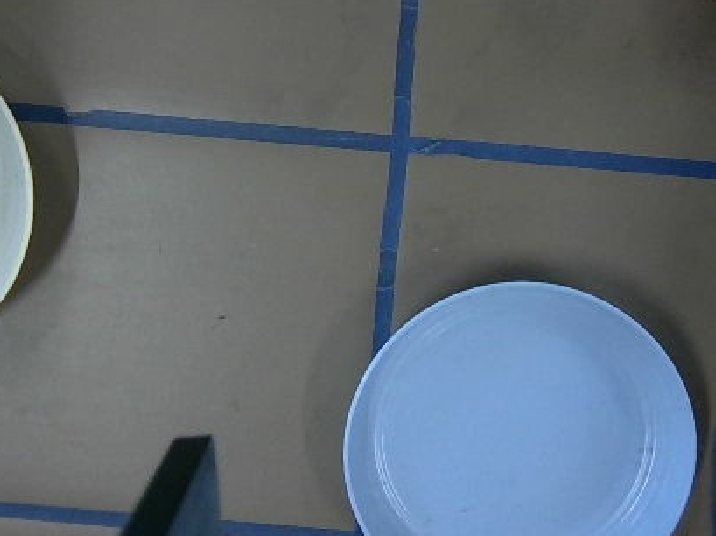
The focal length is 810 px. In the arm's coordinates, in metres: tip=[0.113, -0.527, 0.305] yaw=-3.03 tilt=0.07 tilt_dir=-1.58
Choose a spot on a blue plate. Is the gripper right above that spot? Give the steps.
Blue plate: at (522, 428)
Spot straight below the gripper: (417, 235)
Error right in the image ≈ 0.059 m
Error up in the image ≈ -0.116 m
Image right, in the arm's axes = (cos(yaw), sin(yaw)) = (cos(-3.03), sin(-3.03)) = (-0.994, -0.111)
Image up, in the arm's axes = (-sin(yaw), cos(yaw)) = (0.111, -0.994)
Move = error right × image right + error up × image up = 0.059 × (-0.994, -0.111) + (-0.116) × (0.111, -0.994) = (-0.072, 0.109) m
New position = tip + move = (0.113, -0.527) + (-0.072, 0.109) = (0.041, -0.418) m
Distance to move = √((-0.072)² + 0.109²) = 0.131 m
Lined up (within 0.02 m)? 0.131 ≥ 0.02, so no
